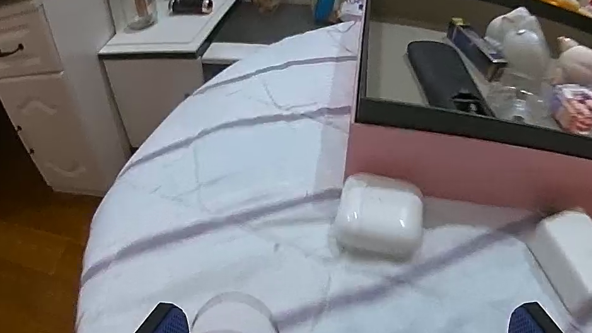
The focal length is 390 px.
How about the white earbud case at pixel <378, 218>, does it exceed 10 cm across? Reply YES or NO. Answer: NO.
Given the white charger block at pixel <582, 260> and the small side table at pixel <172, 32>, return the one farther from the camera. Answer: small side table
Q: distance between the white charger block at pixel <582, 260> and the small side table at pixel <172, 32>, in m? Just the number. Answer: 1.003
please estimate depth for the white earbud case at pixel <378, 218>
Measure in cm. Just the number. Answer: 18.6
